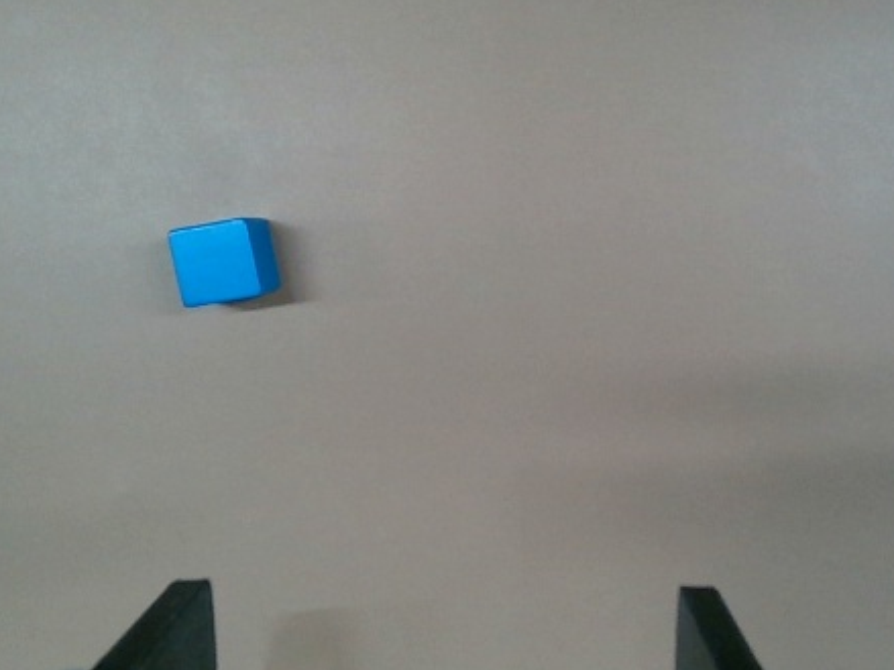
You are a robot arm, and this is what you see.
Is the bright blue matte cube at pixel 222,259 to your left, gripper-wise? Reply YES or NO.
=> YES
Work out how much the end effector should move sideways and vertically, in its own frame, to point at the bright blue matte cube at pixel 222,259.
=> 160 millimetres to the left, then 59 millimetres up
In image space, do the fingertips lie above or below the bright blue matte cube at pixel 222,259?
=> below
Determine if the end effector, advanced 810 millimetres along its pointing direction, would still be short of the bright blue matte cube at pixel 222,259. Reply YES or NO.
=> NO
